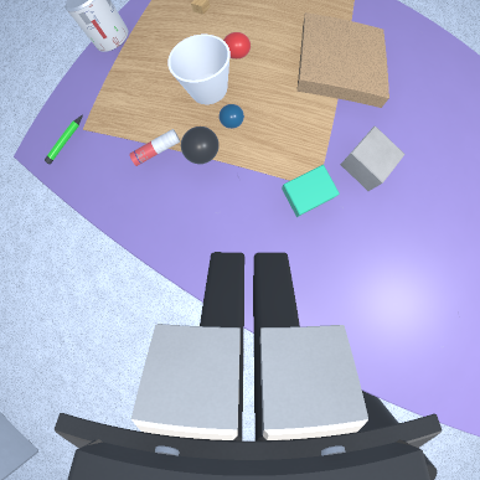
Input: Find the gripper displacement, left-right and up-down in the camera view, that aligns it with the ball seen at <237, 45>. Report lengths in millimetres. A rough figure will do. Reply in plain English.
Output: The move is 14 mm to the left and 102 mm up.
Input: Is the closest approach of the TCP's axis to the cup seen at <201, 65> within 40 mm?
Output: no
Input: Which one are the fingertips closer to: the block seen at <309, 190> or the battery? Reply in plain English.
Output: That would be the block.
Input: gripper to the ball seen at <231, 115> move?? left right up down fwd back
Report lengths in millimetres. A rough figure will do. Reply in plain English.
Output: 20 mm to the left, 7 mm up and 285 mm forward.
Input: What forward distance along the gripper's axis separates the fingertips from the ball seen at <200, 145> in millimetres? A rough figure will do. Reply in plain English.
Output: Looks like 247 mm.
